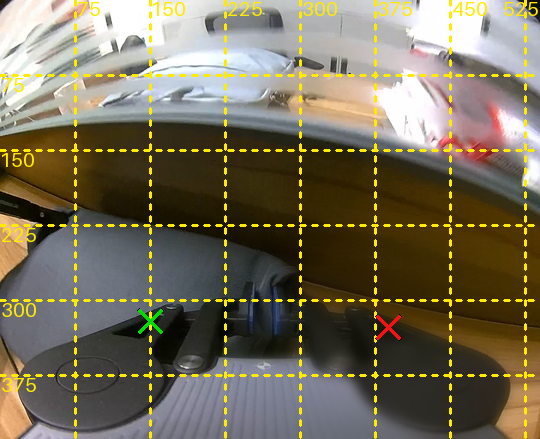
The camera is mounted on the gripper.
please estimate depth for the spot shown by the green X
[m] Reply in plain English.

Roughly 0.079 metres.

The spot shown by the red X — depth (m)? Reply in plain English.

Approximately 0.074 metres.

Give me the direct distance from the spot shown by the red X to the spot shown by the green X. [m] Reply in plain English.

About 0.083 metres apart.

